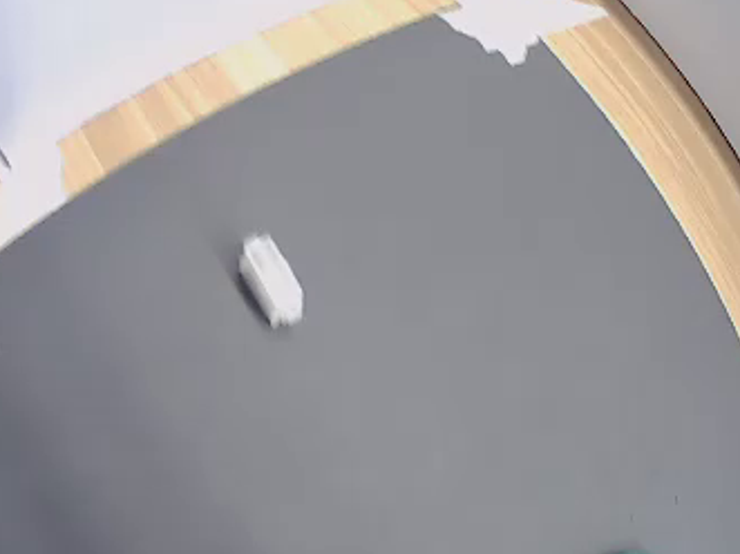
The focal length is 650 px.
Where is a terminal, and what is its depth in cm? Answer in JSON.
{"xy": [271, 282], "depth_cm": 21.3}
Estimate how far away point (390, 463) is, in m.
0.22
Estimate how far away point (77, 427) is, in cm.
21.0
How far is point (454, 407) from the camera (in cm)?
23.2
